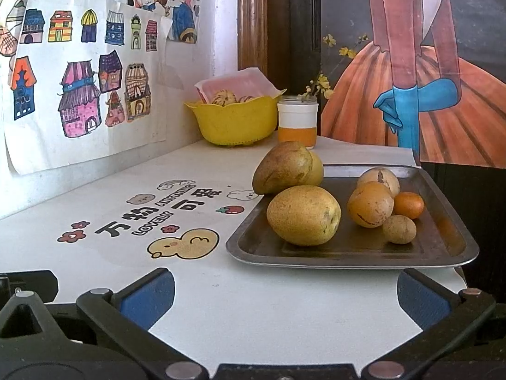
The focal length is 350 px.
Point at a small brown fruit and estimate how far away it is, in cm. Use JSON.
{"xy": [400, 229], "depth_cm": 28.0}
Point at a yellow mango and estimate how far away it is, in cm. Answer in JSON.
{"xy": [304, 215], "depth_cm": 27.4}
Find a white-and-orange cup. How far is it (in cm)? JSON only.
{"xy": [298, 124], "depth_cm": 67.1}
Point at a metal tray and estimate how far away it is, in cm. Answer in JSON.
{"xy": [448, 256], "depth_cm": 23.7}
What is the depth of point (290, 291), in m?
0.23
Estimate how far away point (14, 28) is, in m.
0.30
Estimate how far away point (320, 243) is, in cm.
28.4
